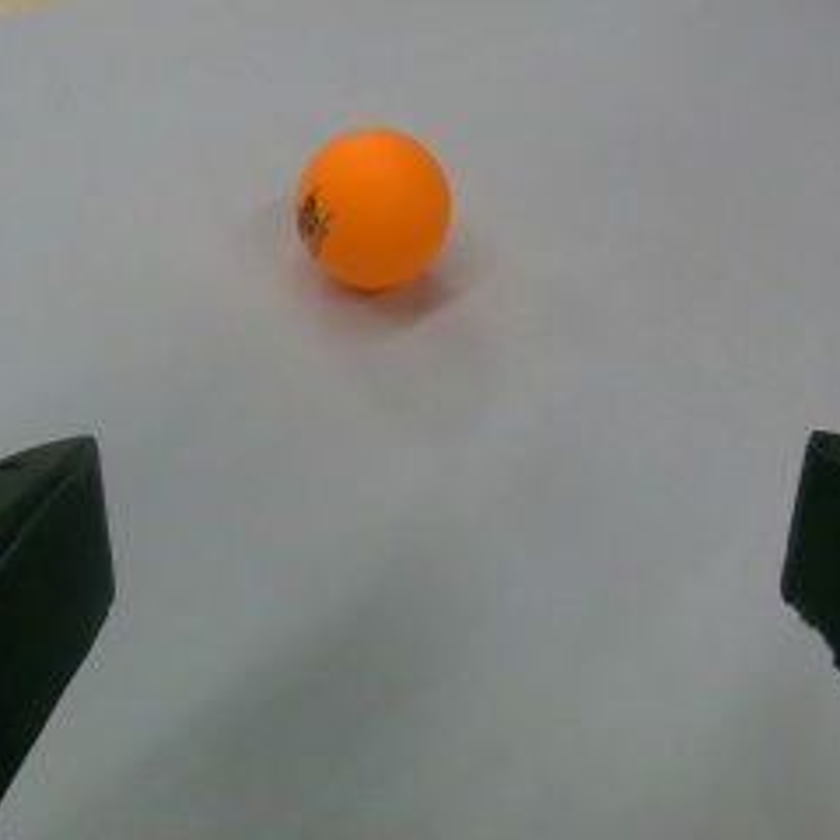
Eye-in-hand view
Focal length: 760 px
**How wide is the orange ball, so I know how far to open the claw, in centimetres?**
3.7

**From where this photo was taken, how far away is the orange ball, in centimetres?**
18.1

